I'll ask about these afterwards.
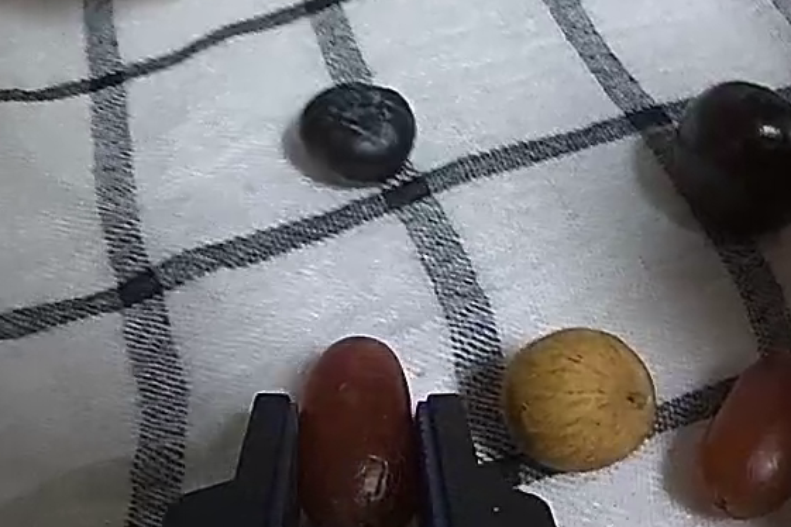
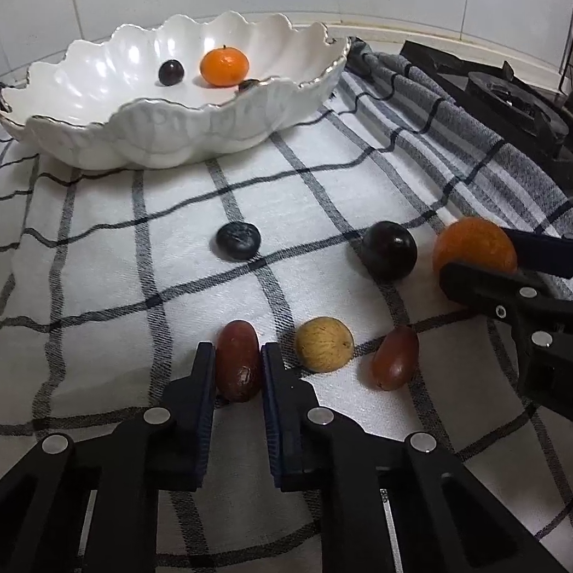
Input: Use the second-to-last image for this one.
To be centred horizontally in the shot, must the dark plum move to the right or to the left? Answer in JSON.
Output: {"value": "left"}
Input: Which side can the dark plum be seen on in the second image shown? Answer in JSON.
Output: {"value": "right"}
